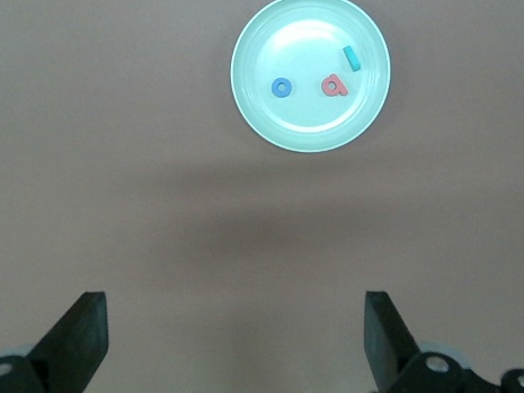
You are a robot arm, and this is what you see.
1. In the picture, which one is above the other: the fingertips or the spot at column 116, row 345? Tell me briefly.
The fingertips appear above the spot at column 116, row 345 in the picture.
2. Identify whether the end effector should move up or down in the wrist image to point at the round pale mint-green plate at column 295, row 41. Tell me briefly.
Should be up.
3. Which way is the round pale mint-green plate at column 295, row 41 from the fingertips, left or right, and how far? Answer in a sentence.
It's 4.9 cm right.
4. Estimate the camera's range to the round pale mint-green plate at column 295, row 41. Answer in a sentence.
The round pale mint-green plate at column 295, row 41 sits about 55.2 cm away.
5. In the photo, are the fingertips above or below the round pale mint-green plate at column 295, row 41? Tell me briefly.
In the photo, the fingertips are below the round pale mint-green plate at column 295, row 41.
